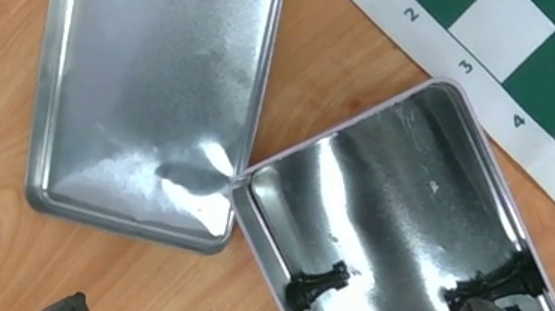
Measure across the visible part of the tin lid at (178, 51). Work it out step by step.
Real span ≈ 12.2 cm
Edges: (46, 29), (269, 66)
Span in pixels = √((269 - 46)² + (66 - 29)²) = 226 px
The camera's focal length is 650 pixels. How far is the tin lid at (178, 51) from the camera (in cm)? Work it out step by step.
Distance from the camera = focal length · real span / span in pixels = 650 · 12.2 / 226 = 35.1 cm
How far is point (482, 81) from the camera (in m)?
0.319
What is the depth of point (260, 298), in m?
0.357
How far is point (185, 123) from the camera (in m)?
0.345
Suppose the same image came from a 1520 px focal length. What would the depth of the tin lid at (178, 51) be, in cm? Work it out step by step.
Distance from the camera = focal length · real span / span in pixels = 1520 · 12.2 / 226 = 82.1 cm
